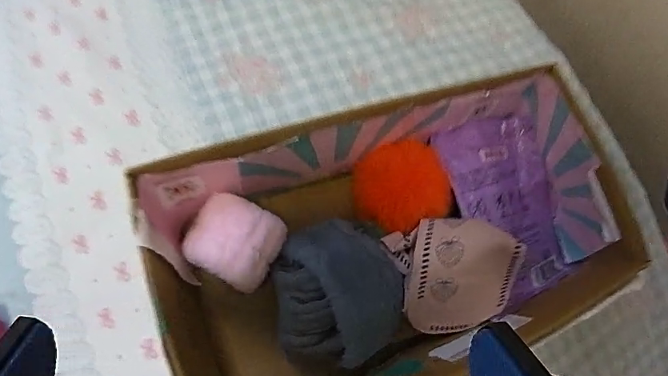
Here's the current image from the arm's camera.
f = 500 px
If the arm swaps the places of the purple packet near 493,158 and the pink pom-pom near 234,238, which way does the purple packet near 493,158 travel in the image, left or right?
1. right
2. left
2
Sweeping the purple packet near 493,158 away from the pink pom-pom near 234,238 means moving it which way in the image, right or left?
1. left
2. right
2
